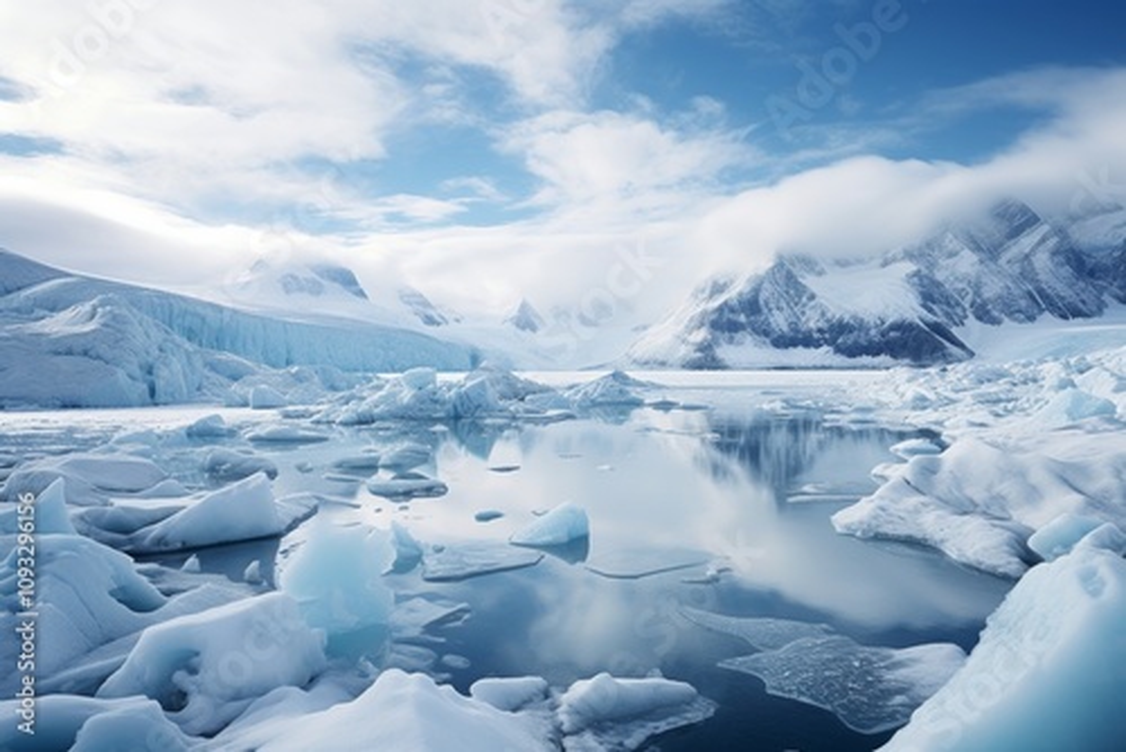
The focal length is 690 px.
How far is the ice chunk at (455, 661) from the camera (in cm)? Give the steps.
Edges: (440, 660), (471, 664)
Actual size ~ 25.4 cm
Size in the image = sqrt((471 - 440)**2 + (664 - 660)**2) = 31 px
Distance = focal length * actual size / size in the image = 690 * 25.4 / 31 = 565.4 cm
